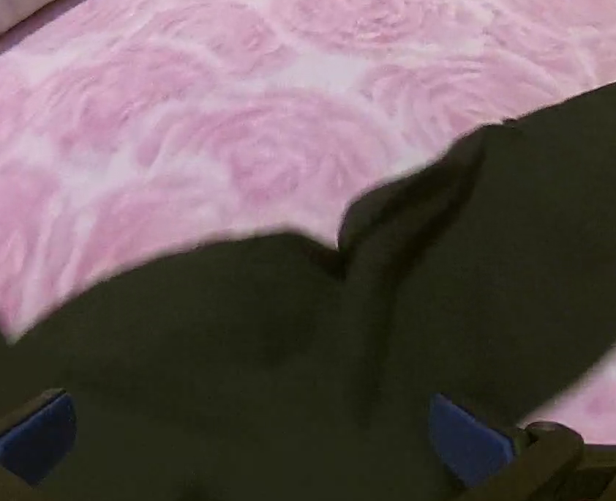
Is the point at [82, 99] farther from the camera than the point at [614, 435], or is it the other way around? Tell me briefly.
The point at [82, 99] is the farther one.
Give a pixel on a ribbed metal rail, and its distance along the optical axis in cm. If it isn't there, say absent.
absent
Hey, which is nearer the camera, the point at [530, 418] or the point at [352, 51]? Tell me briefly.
Should be the point at [530, 418].
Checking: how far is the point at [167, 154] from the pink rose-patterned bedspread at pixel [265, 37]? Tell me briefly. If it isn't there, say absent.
About 12.8 centimetres.
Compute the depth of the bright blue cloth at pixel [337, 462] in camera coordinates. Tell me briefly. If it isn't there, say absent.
absent
